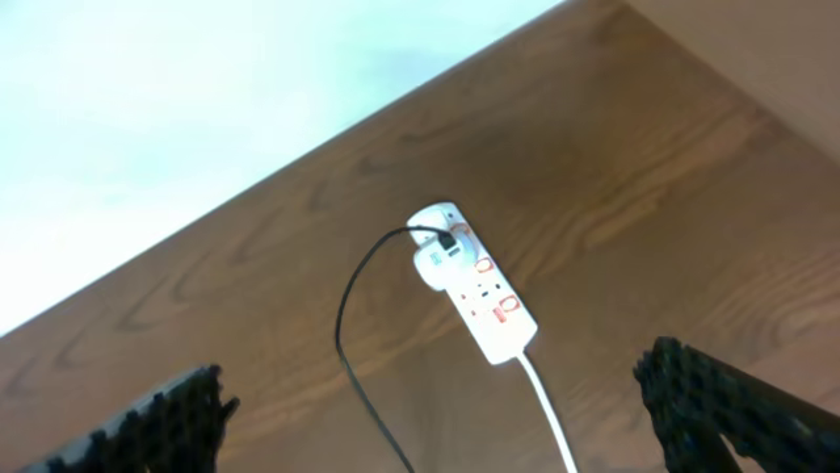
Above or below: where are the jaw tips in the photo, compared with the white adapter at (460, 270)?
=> below
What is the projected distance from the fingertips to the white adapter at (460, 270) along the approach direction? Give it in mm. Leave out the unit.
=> 348
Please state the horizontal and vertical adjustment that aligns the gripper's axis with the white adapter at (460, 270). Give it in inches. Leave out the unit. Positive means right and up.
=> +1.8, -6.4
